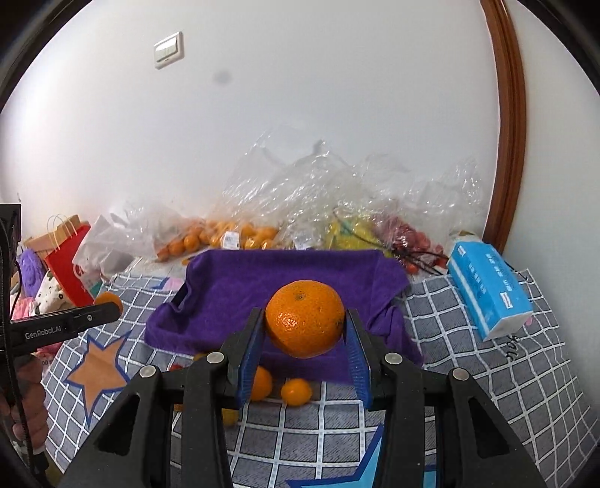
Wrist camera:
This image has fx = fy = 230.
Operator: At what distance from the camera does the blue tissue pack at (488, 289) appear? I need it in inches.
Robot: 9.2
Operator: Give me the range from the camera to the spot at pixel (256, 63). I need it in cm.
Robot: 34.9
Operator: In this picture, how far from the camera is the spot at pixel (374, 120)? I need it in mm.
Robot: 400
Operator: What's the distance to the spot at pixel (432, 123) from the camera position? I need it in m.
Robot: 0.379
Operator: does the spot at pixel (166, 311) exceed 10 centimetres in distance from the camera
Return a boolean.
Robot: true
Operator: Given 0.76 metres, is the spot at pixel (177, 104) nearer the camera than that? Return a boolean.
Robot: true
